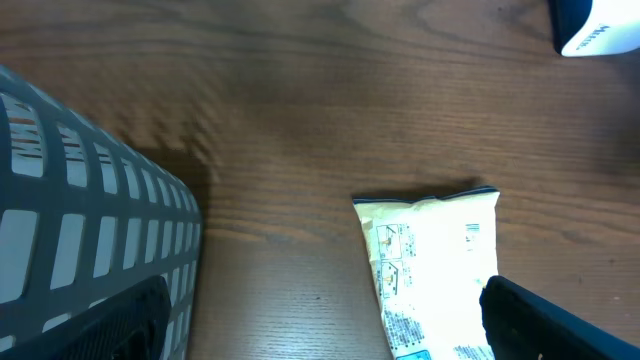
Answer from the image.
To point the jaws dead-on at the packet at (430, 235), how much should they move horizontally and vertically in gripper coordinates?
Right: 10 centimetres, down: 10 centimetres
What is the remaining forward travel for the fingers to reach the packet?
17 centimetres
